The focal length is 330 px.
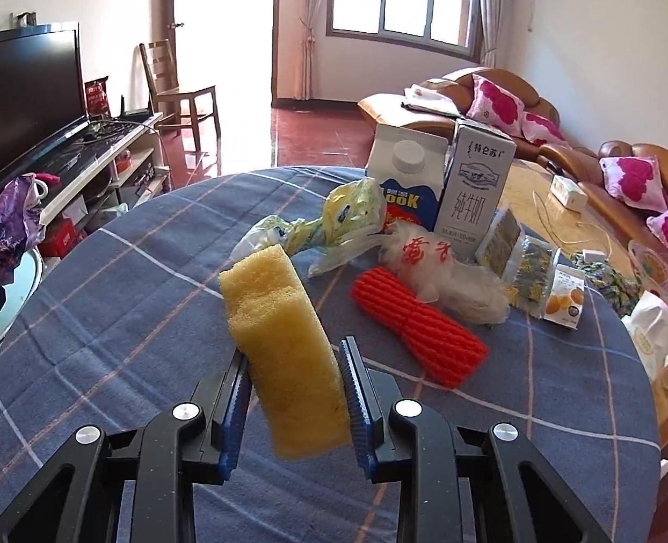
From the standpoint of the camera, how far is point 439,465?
0.197ft

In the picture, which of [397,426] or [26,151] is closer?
[397,426]

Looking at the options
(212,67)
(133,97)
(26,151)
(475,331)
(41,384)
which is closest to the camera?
(41,384)

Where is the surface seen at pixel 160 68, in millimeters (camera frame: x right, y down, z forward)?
(-1279, -1575, 1943)

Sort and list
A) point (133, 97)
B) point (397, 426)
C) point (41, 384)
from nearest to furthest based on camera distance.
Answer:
point (397, 426), point (41, 384), point (133, 97)

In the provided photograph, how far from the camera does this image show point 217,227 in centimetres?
31.4

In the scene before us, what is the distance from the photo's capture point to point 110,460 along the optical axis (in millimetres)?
56

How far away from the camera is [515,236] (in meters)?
0.332

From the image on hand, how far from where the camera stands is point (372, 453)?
0.231ft

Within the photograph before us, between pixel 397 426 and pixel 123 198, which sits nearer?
pixel 397 426

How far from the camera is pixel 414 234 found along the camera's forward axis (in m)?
0.255

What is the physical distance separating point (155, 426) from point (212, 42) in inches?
144.46

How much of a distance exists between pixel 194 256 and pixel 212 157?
2039 mm

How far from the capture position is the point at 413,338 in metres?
0.219

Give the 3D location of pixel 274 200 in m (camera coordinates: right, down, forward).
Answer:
(-0.066, -0.079, 0.359)

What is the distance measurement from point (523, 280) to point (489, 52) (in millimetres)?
4055

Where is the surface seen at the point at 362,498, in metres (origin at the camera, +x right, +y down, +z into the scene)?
(0.019, 0.120, 0.146)

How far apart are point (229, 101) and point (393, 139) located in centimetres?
336.4

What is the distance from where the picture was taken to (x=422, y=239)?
24.8 cm

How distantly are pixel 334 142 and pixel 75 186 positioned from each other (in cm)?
202.1

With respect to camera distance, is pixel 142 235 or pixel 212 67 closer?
pixel 142 235

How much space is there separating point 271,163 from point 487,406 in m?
2.046

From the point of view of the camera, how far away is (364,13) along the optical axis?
272.9 cm
